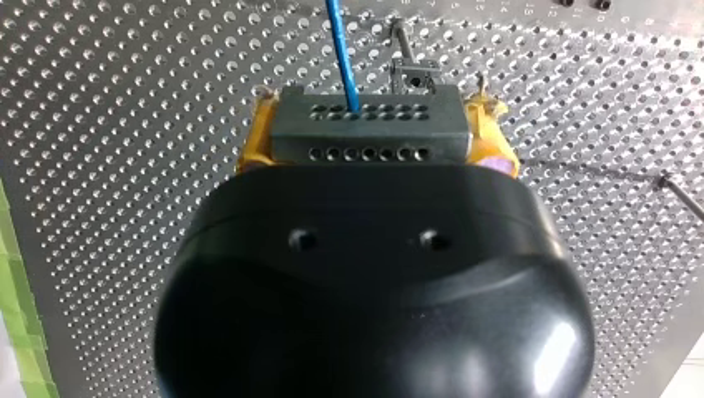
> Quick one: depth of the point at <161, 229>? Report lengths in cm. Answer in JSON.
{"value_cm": 52.7}
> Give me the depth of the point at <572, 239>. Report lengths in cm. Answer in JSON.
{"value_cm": 53.1}
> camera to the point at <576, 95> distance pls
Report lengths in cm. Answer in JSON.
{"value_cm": 44.5}
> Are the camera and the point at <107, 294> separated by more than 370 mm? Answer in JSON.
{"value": true}
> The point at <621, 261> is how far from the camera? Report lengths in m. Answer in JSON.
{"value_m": 0.547}
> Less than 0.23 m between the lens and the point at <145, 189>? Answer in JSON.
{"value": false}
